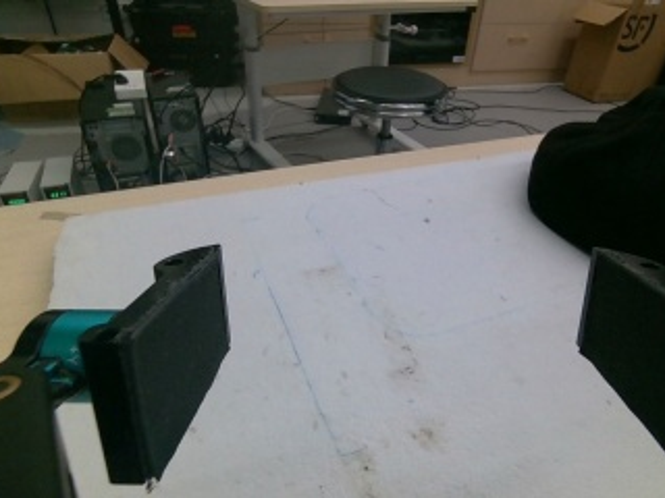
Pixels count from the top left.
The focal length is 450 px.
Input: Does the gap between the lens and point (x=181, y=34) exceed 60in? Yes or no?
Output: Yes.
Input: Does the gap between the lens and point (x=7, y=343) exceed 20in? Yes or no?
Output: No.
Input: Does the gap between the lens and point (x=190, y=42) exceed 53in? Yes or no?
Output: Yes.
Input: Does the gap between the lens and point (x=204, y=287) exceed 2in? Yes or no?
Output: Yes.
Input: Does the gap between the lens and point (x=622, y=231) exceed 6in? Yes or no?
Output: Yes.
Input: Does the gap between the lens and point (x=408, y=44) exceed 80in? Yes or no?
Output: Yes.
